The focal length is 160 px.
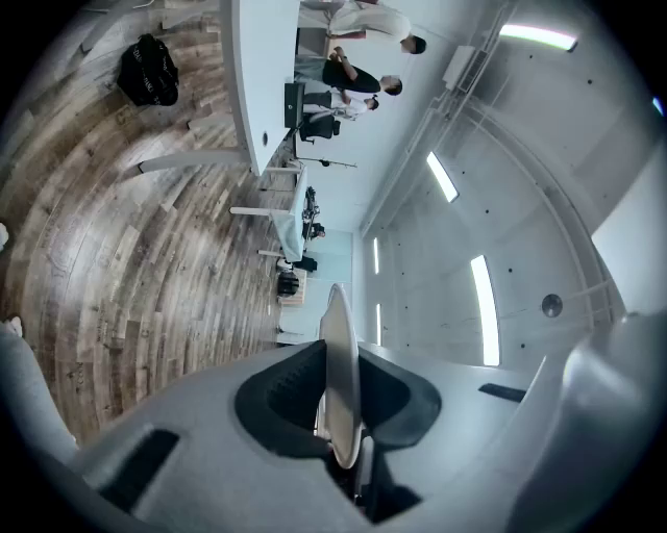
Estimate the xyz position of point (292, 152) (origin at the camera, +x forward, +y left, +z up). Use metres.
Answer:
(3.195, 0.971, 2.673)

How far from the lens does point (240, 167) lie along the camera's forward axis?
4.751 ft

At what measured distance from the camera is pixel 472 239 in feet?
7.175

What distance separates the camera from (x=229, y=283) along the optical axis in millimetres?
1612

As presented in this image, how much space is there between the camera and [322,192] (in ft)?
14.925

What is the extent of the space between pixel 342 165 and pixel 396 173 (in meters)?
1.393

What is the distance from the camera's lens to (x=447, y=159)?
102.85 inches

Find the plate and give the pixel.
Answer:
[339, 364]

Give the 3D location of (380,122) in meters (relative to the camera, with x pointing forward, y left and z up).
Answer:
(2.601, -1.014, 3.066)

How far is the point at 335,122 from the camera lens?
2.592 metres

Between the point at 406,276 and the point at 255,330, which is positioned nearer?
the point at 255,330

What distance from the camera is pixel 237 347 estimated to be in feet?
5.814

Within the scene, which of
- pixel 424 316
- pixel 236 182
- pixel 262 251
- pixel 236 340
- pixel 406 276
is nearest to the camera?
pixel 236 182

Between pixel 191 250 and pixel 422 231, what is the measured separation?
14.598ft

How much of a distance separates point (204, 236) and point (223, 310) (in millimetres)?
838

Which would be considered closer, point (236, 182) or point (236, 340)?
point (236, 182)

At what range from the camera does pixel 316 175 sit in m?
4.000

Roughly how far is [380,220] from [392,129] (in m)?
2.748
